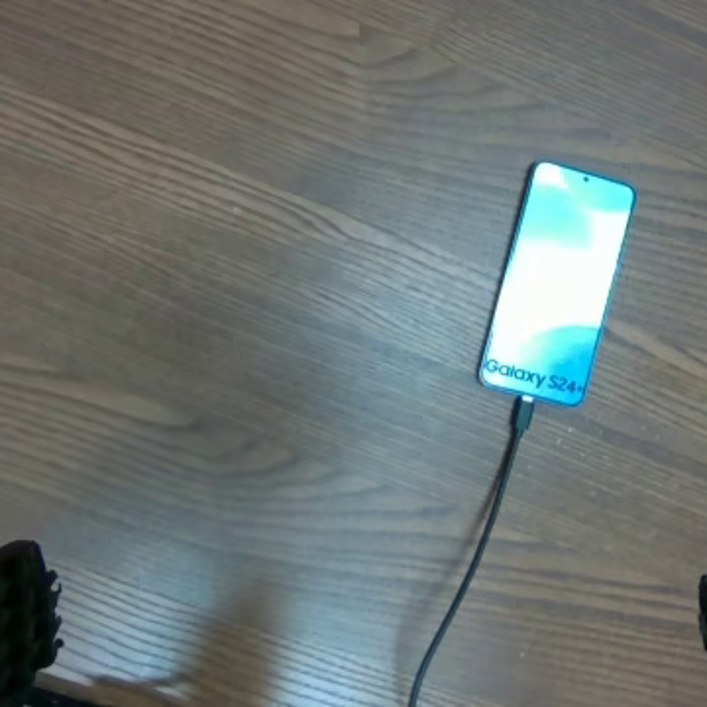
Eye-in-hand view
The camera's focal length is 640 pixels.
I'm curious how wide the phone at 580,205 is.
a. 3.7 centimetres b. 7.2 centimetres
b
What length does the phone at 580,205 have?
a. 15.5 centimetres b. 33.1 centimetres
a
